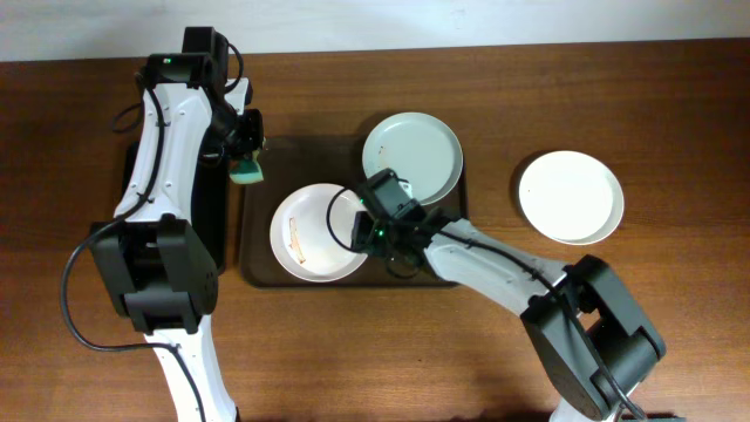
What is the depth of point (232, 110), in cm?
74.6
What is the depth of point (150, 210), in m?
0.515
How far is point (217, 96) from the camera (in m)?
0.655
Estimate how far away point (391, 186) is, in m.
0.693
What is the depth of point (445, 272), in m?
0.630
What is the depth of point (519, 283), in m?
0.508
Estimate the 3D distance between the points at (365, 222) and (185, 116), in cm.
32.1
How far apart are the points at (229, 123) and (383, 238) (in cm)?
27.2
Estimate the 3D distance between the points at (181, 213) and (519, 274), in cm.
33.5
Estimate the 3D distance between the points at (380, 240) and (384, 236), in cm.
2.3
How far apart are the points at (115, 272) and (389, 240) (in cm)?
37.4
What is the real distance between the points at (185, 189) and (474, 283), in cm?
32.6
